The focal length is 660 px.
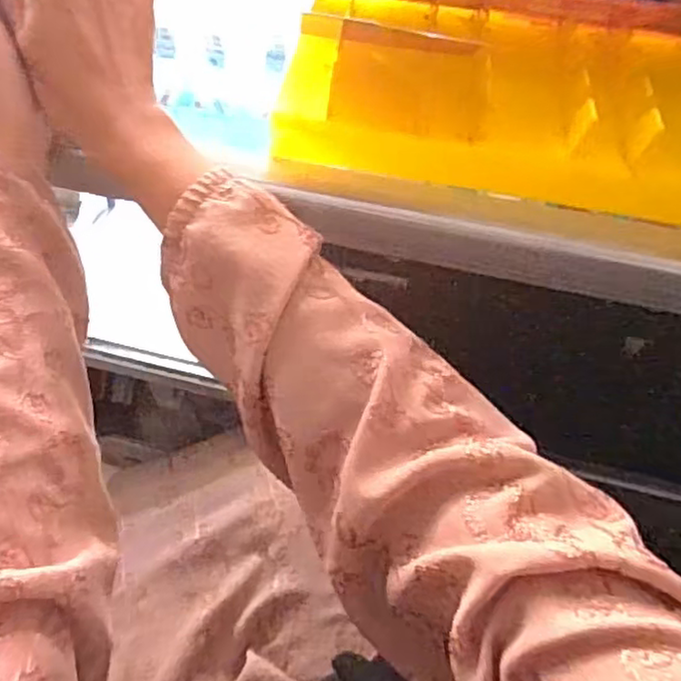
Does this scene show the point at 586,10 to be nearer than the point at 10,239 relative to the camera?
No

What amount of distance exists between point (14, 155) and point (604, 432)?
2.350ft

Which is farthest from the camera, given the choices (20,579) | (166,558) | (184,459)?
(184,459)

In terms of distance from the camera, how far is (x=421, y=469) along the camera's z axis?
0.304m

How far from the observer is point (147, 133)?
339 mm

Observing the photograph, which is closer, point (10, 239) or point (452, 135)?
point (10, 239)

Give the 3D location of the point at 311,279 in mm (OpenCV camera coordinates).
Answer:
(-17, -33, 334)

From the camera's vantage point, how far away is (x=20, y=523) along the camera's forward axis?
300 millimetres

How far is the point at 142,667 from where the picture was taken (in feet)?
2.013

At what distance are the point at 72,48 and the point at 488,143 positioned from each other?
0.747 feet

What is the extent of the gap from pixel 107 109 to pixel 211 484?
0.467 metres

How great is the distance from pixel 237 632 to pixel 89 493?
0.338 meters

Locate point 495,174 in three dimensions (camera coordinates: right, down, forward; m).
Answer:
(0.080, -0.092, 0.369)

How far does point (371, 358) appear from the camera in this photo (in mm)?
324

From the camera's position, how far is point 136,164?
1.113 feet

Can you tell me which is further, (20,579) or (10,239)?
(10,239)

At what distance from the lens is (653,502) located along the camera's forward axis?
32.39 inches

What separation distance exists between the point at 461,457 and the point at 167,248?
17.8 centimetres

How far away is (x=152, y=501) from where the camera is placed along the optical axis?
709 millimetres

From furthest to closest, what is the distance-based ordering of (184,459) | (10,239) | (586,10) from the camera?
(184,459) > (586,10) > (10,239)

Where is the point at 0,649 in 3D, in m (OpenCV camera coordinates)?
(-0.143, 0.127, 0.272)

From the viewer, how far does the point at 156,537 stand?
67.6cm

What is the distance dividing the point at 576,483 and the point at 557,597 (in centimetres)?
5.0
